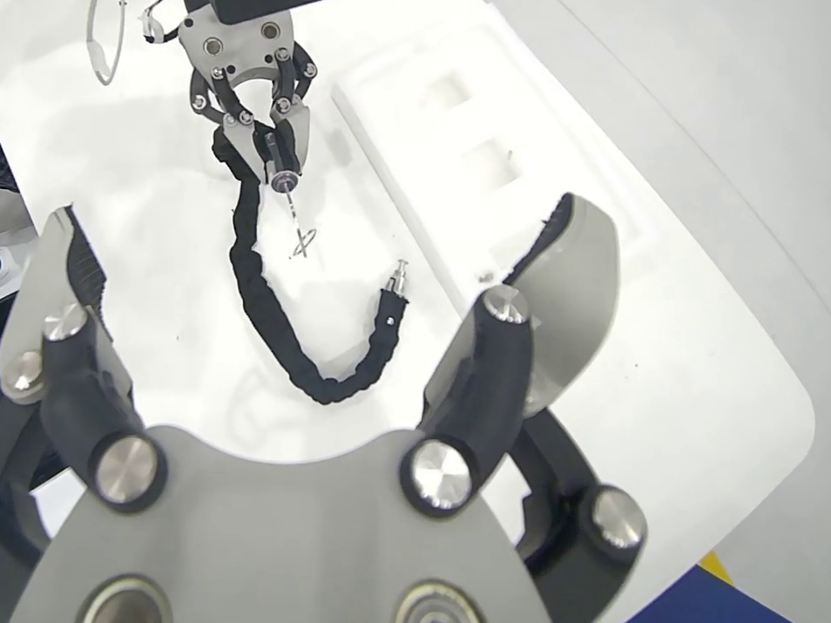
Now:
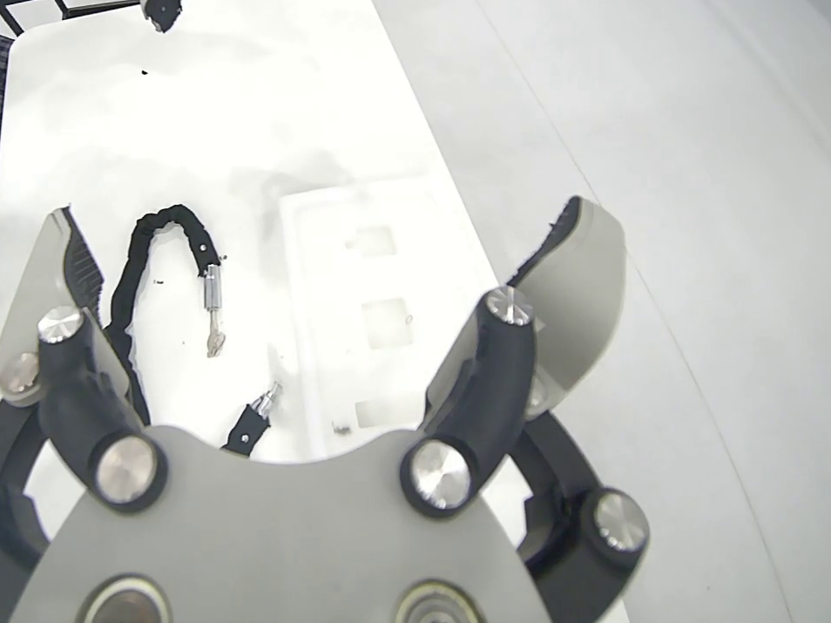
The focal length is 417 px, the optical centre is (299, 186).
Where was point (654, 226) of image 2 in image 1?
[641, 34]
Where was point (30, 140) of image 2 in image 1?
[26, 115]
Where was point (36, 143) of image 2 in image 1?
[35, 115]
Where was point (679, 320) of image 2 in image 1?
[686, 113]
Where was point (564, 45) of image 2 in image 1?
out of view
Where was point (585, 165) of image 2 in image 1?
out of view
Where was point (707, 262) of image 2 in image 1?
[697, 53]
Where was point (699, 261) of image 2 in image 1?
[690, 54]
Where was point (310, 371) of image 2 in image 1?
[434, 234]
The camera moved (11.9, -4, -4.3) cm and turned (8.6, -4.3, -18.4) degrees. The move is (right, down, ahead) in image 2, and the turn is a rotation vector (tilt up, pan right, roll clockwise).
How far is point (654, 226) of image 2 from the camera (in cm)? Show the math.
Match in image 1: (641, 34)
Lens distortion: too large to triangulate
Depth by eye: about 110.6 cm
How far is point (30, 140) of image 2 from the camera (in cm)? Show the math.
Match in image 1: (26, 115)
Lens distortion: small
Corrected for the turn = (26, 115) rotated by (-8.6, 4.3, 18.4) degrees = (99, 107)
Shift in x = 99 - 30 = 69 px
Pixels from centre = 99 - 299 = -200 px
Depth = (focal length * move right - pixels from centre * move ahead) / shift = (417 * 11.9 - (-200) * (-4.3)) / 69 = (4962.3 - 860) / 69 = 4102.3 / 69 = 59.5 cm
